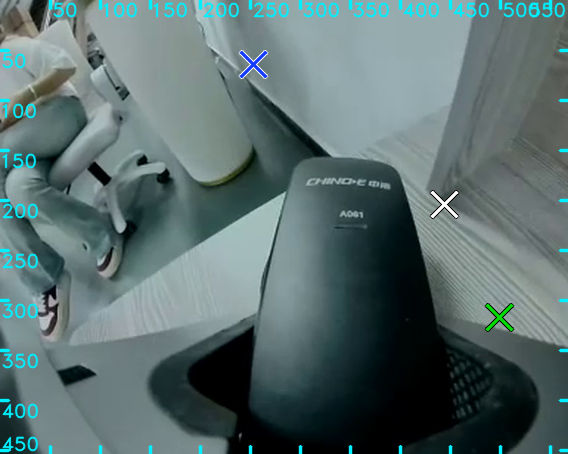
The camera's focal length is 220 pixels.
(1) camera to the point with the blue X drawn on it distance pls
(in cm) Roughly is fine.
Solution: The depth is 92 cm.
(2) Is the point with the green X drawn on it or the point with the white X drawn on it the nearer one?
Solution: That's the point with the green X drawn on it.
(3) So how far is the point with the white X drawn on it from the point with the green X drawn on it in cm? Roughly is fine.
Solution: roughly 8 cm
